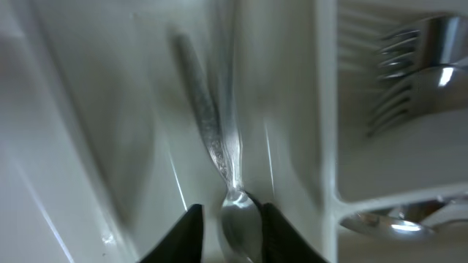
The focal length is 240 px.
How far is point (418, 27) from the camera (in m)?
0.111
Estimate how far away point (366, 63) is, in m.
0.115
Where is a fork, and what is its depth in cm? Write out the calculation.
Location: (428, 43)
Edges: (417, 20), (426, 67)
Size in pixels = sqrt((426 - 417)**2 + (67 - 20)**2) = 48 px
Real size ~ 2.3 cm
Depth = focal length * real size / size in pixels = 240 * 2.3 / 48 = 11.5 cm
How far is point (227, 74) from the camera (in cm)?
10.2
